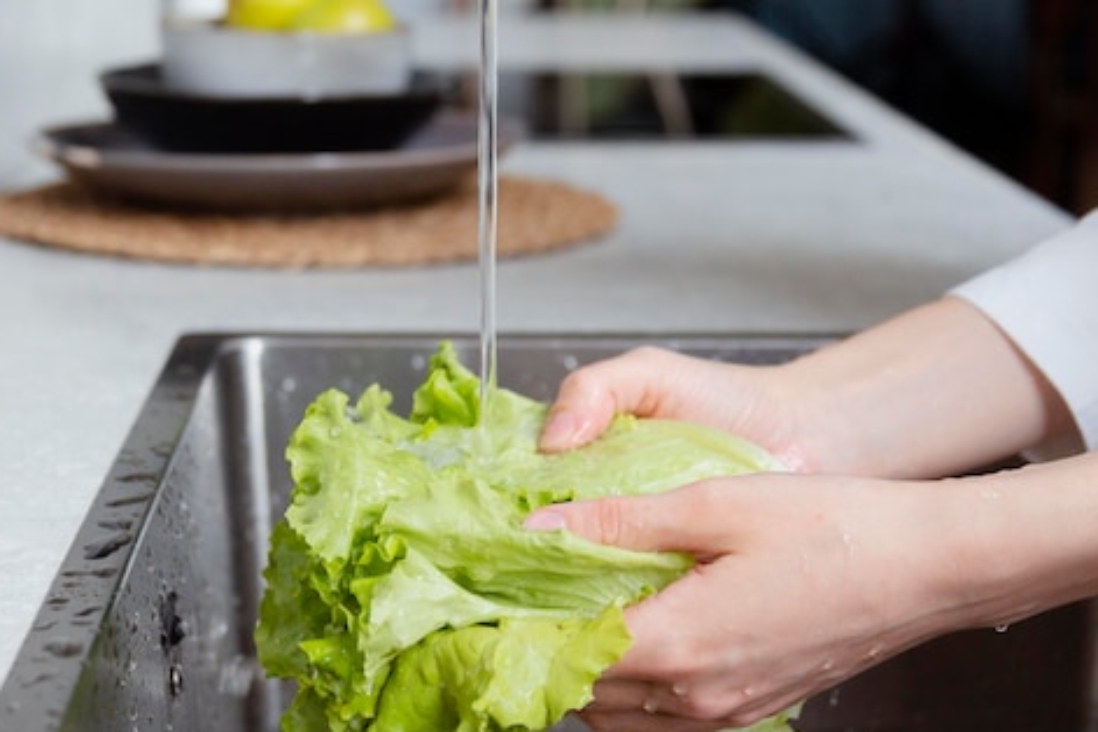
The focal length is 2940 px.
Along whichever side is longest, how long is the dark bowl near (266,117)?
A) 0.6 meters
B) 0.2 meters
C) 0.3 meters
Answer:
B
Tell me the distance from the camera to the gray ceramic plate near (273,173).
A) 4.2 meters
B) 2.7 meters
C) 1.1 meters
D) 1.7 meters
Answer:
D
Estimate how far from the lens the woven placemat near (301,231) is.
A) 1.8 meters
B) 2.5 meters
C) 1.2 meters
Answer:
A
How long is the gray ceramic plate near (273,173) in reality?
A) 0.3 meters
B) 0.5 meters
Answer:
A
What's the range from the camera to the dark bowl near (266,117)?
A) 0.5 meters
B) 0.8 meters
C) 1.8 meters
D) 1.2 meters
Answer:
C
